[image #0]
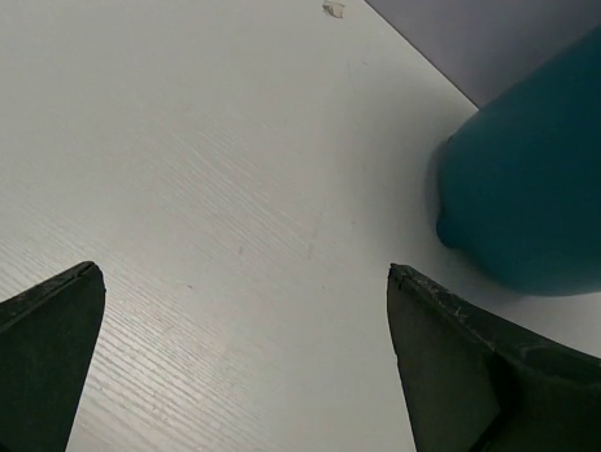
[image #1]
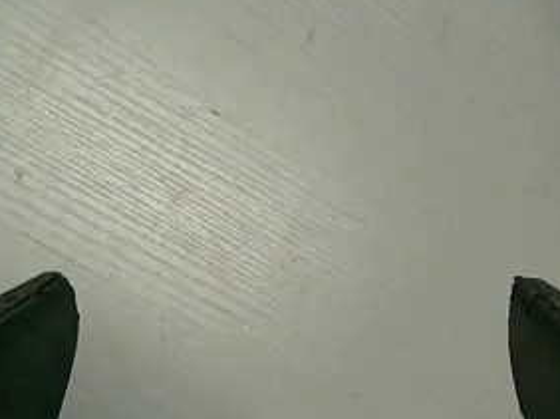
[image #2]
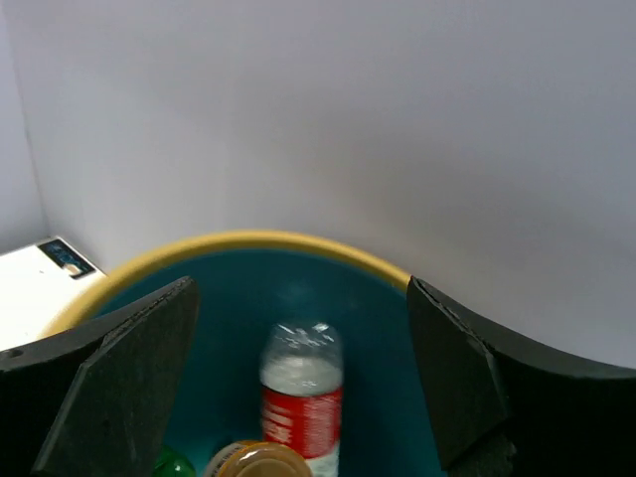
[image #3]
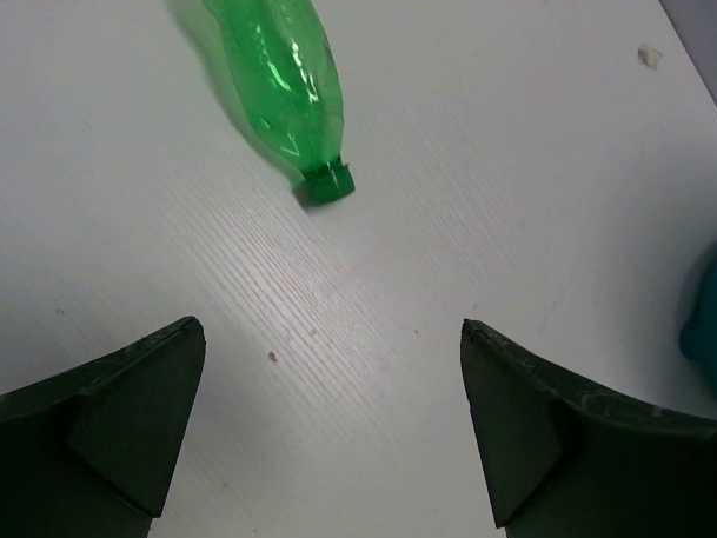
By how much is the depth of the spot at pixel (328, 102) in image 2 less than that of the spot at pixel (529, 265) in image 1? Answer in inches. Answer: 2.2 in.
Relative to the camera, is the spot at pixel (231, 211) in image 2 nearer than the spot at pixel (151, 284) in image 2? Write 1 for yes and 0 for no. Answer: 0
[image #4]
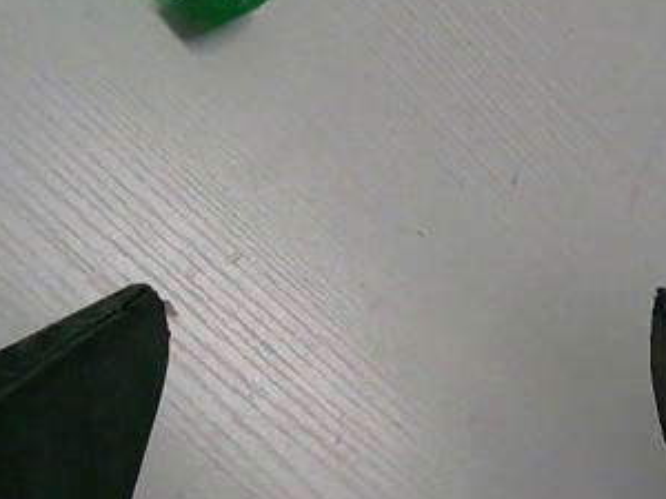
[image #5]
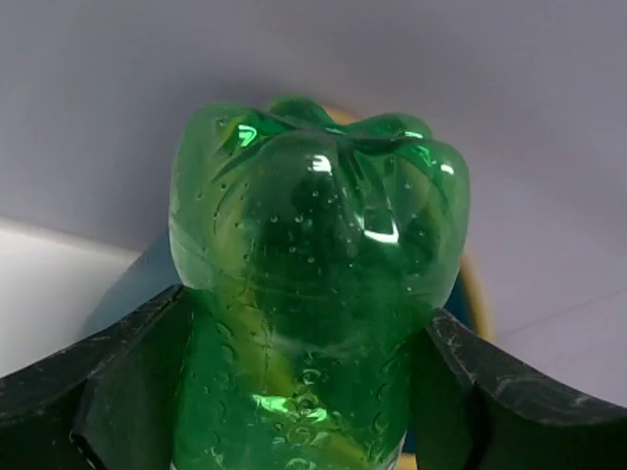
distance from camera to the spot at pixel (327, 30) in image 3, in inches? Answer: Around 12.6 in.
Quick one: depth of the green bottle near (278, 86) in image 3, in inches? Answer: Around 10.5 in.
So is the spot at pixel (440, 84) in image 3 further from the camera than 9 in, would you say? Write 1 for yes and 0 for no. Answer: 1
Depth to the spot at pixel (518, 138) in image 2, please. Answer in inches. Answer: Around 9.0 in.
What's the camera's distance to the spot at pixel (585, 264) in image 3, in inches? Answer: Around 15.2 in.
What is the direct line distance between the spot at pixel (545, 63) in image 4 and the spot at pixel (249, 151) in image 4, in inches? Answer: Around 5.7 in.
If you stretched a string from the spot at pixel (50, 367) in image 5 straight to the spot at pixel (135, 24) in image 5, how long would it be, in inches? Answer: Around 11.3 in.
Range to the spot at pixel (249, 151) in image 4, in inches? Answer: Around 12.8 in.
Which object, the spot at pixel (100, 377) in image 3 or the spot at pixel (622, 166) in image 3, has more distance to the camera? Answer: The spot at pixel (622, 166) in image 3.
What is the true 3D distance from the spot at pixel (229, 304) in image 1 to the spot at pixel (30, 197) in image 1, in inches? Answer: Around 3.2 in.
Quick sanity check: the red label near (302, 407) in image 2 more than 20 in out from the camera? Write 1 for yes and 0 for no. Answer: 0
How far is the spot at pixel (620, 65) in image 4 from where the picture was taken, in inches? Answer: Around 15.6 in.
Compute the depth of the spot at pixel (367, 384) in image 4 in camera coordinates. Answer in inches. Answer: Around 12.9 in.
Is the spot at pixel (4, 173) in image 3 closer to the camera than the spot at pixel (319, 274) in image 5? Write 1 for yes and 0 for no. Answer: 0
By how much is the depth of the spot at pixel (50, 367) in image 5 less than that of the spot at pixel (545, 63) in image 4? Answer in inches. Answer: 11.4 in.
